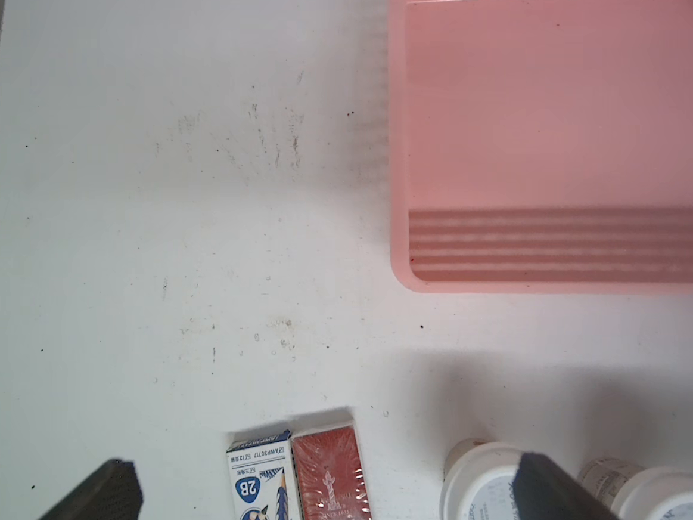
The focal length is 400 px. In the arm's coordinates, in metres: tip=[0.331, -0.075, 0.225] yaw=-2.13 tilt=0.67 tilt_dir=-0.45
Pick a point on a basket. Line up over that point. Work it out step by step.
Basket: at (630, 144)
Where the gripper would land: (354, 378)
Error right in the picture: about 0.217 m
Error up in the picture: about 0.164 m
Picture right, in the arm's axes = (cos(yaw), sin(yaw)) = (cos(-2.13), sin(-2.13)) = (-0.531, -0.848)
Picture up, in the arm's axes = (-sin(yaw), cos(yaw)) = (0.848, -0.531)
Move = error right * picture right + error up * picture up = 0.217 * (-0.531, -0.848) + 0.164 * (0.848, -0.531) = (0.024, -0.271) m
New position = tip + move = (0.331, -0.075) + (0.024, -0.271) = (0.355, -0.346) m
Length of the move = sqrt(0.024^2 + (-0.271)^2) = 0.272 m
Lined up already (within 0.02 m)? 0.272 >= 0.02, so no
